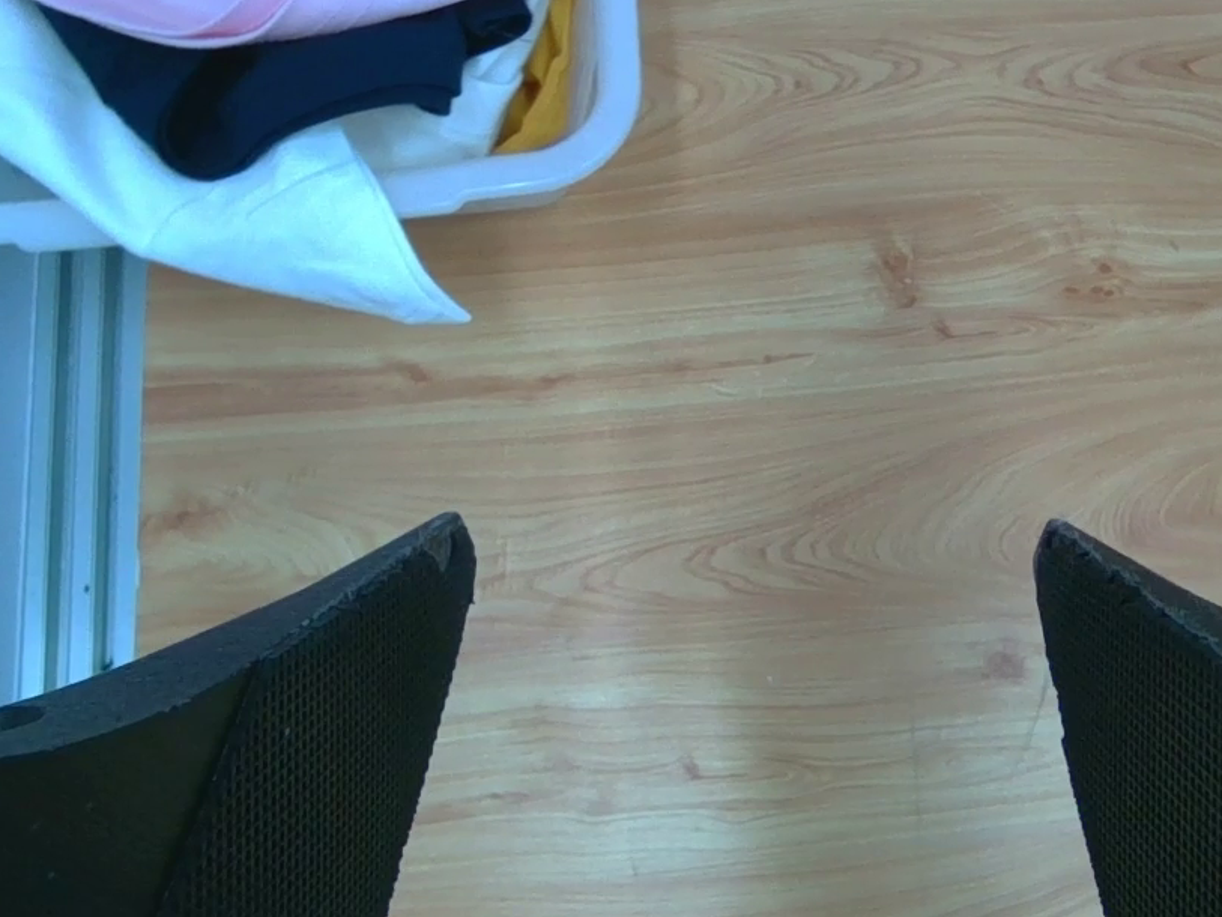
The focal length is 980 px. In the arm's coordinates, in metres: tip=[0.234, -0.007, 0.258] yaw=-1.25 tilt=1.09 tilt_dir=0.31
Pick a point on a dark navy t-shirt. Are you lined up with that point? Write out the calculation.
Dark navy t-shirt: at (209, 104)
Where the gripper would land if lowered straight down: (740, 590)
Offset right in the picture: about -0.170 m
Offset up in the picture: about 0.143 m
Picture right, in the arm's axes = (cos(yaw), sin(yaw)) = (cos(-1.25), sin(-1.25)) = (0.315, -0.949)
Picture up, in the arm's axes = (-sin(yaw), cos(yaw)) = (0.949, 0.315)
Move = offset right * picture right + offset up * picture up = -0.170 * (0.315, -0.949) + 0.143 * (0.949, 0.315) = (0.082, 0.206) m
New position = tip + move = (0.234, -0.007) + (0.082, 0.206) = (0.316, 0.199) m
Length of the move = sqrt(0.082^2 + 0.206^2) = 0.222 m
Lined up (within 0.02 m)? 0.222 >= 0.02, so no
